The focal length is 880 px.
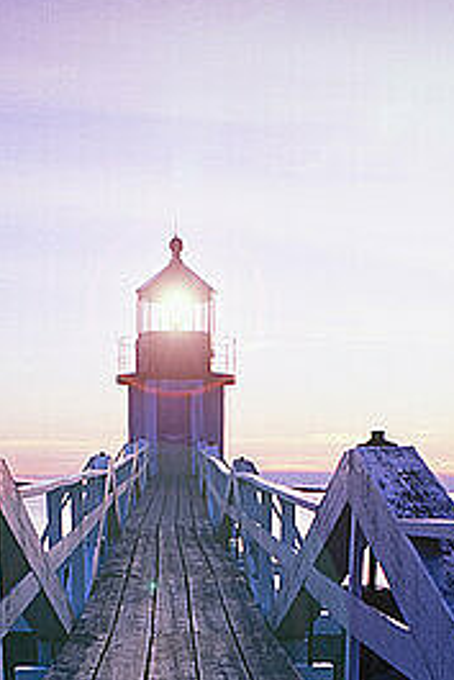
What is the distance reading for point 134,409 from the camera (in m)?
26.8

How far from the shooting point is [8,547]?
441 centimetres

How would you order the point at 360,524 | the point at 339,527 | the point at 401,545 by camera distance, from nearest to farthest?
the point at 401,545 → the point at 360,524 → the point at 339,527

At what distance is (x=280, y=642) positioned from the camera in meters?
5.59

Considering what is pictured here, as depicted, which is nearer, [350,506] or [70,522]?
[350,506]

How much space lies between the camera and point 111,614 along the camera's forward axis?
6153 mm

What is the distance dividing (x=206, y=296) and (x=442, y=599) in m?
25.1

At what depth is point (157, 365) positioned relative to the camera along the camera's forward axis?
2652cm

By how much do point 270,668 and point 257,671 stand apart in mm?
94

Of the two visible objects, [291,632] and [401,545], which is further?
[291,632]

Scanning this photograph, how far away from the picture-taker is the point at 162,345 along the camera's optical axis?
26745 millimetres

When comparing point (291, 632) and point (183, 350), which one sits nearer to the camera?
point (291, 632)

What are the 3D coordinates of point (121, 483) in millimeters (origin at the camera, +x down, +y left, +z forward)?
(2053, 1488, 12245)

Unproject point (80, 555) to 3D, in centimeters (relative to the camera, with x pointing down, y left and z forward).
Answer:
(167, 113, 657)

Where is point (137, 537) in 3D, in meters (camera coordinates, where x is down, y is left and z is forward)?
(2.60, 1.17, 11.23)

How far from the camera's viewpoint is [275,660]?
483cm

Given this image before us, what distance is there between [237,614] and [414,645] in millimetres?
3490

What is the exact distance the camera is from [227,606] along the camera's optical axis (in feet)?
21.5

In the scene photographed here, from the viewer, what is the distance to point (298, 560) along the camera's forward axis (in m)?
4.93

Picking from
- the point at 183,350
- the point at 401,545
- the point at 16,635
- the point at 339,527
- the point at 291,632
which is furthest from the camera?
the point at 183,350

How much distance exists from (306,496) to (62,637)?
1950mm

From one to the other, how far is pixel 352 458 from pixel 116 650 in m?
2.20

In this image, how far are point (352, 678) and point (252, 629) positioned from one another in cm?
198
